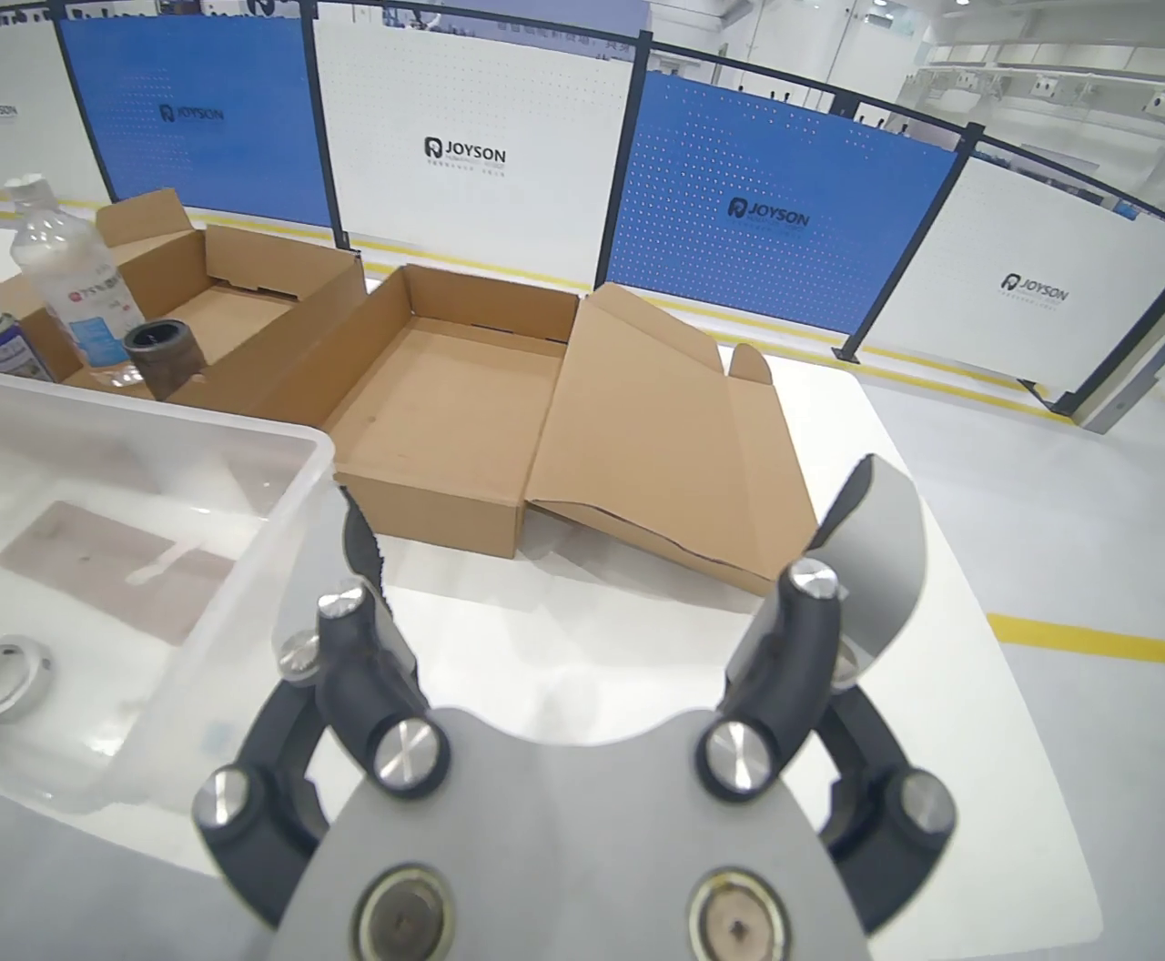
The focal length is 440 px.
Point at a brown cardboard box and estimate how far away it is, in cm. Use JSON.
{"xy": [467, 401], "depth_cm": 44.6}
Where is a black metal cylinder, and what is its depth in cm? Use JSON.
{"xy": [164, 348], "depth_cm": 33.5}
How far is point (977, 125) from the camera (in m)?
1.633
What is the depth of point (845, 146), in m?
1.789
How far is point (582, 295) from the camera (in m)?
2.464
